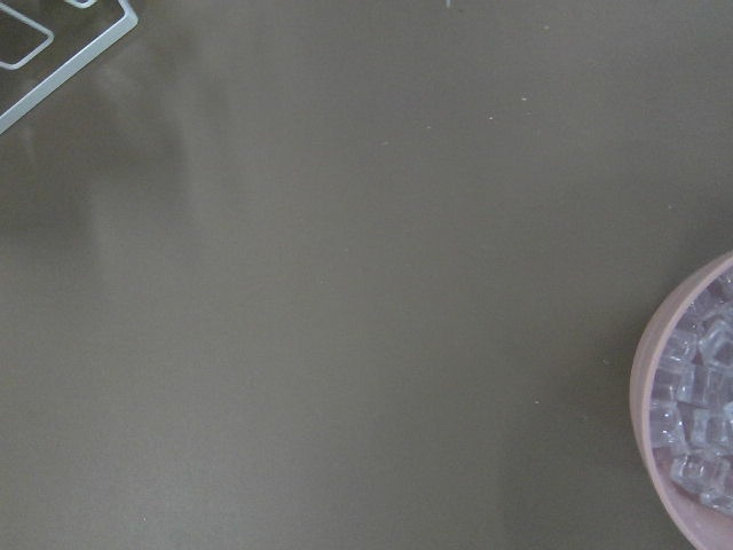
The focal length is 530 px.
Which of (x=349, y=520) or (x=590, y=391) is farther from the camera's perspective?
(x=349, y=520)

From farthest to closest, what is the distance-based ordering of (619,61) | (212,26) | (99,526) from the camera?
(99,526), (212,26), (619,61)

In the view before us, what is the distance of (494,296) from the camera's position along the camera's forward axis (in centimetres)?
37.5

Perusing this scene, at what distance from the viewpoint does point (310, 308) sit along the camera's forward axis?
0.390m

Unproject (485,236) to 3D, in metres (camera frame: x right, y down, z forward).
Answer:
(0.083, -0.029, 0.373)

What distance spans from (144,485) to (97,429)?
0.057m

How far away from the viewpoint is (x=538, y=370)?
0.374 metres

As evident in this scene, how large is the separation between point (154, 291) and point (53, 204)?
10.4 centimetres

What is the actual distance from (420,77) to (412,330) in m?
0.178

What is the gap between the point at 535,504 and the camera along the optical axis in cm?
38.0

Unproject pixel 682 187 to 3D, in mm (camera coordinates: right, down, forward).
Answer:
(211, -61, 357)

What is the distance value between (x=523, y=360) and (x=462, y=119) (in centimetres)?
17.4

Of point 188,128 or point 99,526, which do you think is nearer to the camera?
point 188,128

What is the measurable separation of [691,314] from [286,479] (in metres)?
0.295

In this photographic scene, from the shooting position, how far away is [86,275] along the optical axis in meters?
0.408

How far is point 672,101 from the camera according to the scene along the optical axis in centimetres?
35.4

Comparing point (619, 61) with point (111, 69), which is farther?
point (111, 69)

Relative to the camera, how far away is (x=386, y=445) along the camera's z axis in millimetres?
390

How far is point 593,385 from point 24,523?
45.4cm

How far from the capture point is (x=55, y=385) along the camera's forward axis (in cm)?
41.6

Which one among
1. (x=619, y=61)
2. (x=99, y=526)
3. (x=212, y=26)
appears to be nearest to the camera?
(x=619, y=61)

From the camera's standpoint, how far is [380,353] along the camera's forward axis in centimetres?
38.6

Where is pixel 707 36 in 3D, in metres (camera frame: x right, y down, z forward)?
(0.225, -0.160, 0.349)
